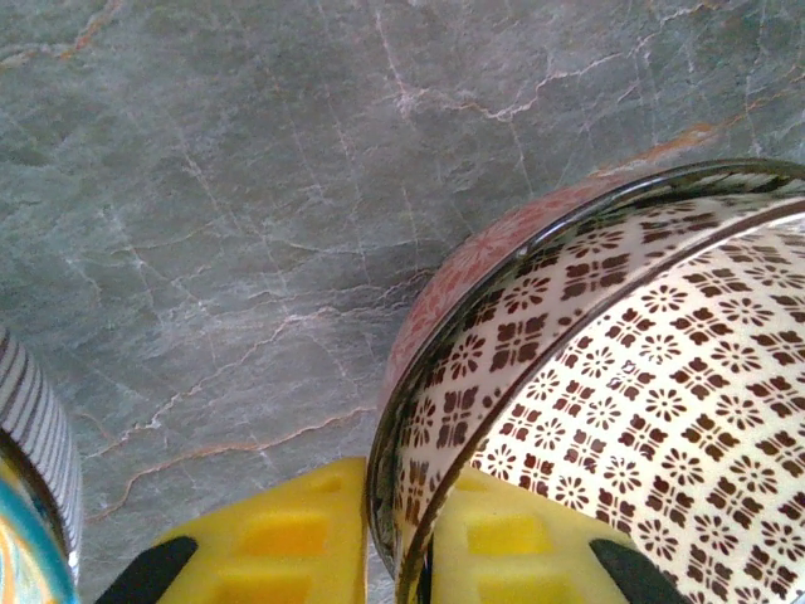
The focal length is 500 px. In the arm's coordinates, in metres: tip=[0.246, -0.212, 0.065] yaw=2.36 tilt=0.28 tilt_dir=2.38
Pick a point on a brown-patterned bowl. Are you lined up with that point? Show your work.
Brown-patterned bowl: pixel (613, 368)
Where the gripper would land: (351, 347)
Gap right in the picture ~ 0.071 m
Gap up in the picture ~ -0.006 m
Picture right, in the arm's axes = (cos(yaw), sin(yaw)) = (cos(2.36), sin(2.36)) = (-0.710, 0.704)
Picture up, in the arm's axes = (-sin(yaw), cos(yaw)) = (-0.704, -0.710)
Move = gap right * picture right + gap up * picture up = 0.071 * (-0.710, 0.704) + (-0.006) * (-0.704, -0.710) = (-0.046, 0.054) m
New position = tip + move = (0.246, -0.212) + (-0.046, 0.054) = (0.200, -0.158) m
Distance to move = sqrt((-0.046)**2 + 0.054**2) = 0.071 m
Lined up (within 0.02 m)? 0.071 >= 0.02, so no
